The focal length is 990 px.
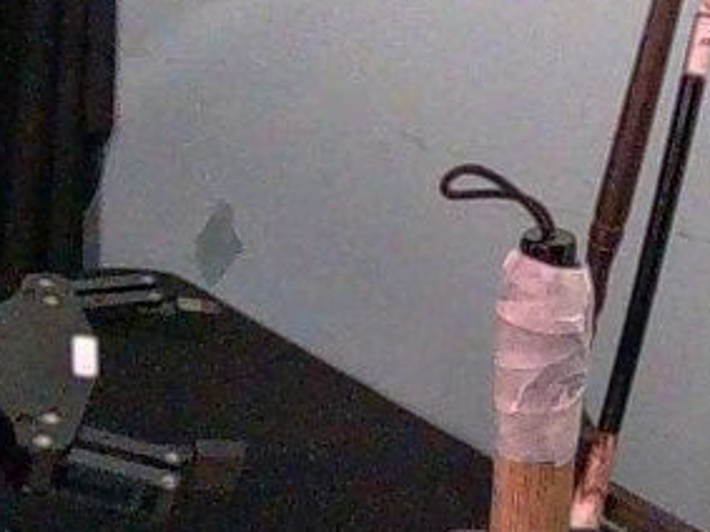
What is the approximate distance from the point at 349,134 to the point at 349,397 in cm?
18.9

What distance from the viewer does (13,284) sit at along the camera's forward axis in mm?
855

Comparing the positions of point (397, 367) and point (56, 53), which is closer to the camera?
point (397, 367)

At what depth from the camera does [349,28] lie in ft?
2.347

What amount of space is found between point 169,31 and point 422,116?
1.083 feet

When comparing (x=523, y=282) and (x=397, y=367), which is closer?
(x=523, y=282)

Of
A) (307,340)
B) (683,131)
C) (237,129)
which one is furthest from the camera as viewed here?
(237,129)

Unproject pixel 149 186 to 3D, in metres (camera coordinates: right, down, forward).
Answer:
(-0.188, -0.074, 0.948)

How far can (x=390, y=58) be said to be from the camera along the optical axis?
2.250 feet

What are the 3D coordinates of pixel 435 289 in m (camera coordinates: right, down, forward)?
(0.055, 0.016, 0.669)

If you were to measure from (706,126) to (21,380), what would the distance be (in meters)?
0.354

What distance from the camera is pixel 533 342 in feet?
0.426

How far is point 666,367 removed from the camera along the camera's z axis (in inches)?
21.19

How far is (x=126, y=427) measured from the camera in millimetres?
618

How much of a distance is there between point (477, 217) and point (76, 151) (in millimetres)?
494

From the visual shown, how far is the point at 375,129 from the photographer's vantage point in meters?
0.703

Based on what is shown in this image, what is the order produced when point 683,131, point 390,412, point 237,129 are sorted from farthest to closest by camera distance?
point 237,129 > point 390,412 > point 683,131

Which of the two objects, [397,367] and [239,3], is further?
[239,3]

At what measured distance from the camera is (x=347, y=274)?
737mm

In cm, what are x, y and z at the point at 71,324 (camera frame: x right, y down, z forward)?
(-10.3, 2.2, 38.1)

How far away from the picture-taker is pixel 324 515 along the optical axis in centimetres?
54.8

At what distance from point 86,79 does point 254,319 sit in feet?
1.008

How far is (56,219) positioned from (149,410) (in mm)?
406
